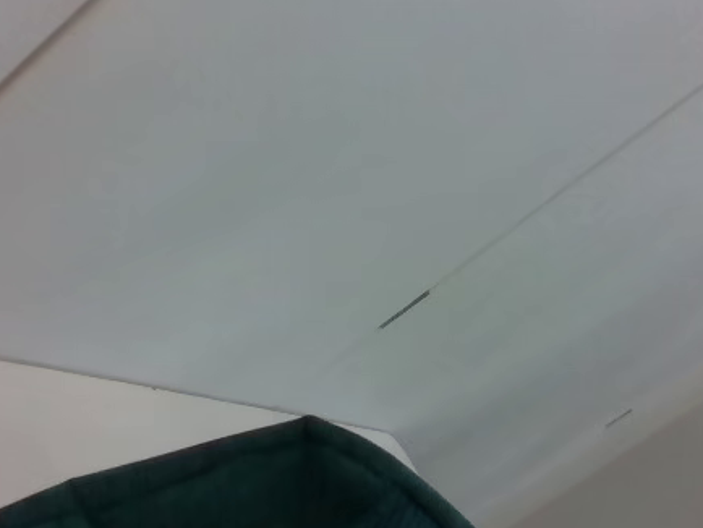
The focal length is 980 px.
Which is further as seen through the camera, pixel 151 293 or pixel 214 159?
pixel 151 293

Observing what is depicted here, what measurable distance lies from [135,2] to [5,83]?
0.052 meters

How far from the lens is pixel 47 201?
0.399m

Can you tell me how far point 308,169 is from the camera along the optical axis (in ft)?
1.536

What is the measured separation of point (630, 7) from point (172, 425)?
13.27 inches

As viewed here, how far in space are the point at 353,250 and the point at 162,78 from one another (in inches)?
8.08

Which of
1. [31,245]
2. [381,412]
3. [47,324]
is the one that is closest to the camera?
[31,245]

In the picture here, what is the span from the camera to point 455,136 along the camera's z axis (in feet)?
1.664

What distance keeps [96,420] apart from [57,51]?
238 mm

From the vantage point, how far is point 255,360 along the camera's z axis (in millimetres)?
615

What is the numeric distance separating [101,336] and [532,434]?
743 millimetres

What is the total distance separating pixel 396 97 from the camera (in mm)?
455

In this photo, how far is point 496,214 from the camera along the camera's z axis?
1.987 ft

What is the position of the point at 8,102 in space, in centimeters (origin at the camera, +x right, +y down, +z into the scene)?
(-11.9, -5.6, 34.8)

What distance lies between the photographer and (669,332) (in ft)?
3.477

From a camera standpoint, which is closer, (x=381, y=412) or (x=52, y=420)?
(x=52, y=420)

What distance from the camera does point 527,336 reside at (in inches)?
32.78

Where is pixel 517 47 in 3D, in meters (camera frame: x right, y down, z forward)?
(0.077, -0.101, 0.468)

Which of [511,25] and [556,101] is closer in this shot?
[511,25]

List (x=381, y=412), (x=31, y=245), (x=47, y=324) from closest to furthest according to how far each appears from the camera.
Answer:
1. (x=31, y=245)
2. (x=47, y=324)
3. (x=381, y=412)

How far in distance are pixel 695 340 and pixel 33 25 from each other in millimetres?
982

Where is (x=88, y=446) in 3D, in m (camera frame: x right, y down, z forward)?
(-0.133, 0.092, 0.496)

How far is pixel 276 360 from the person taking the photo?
2.067 ft
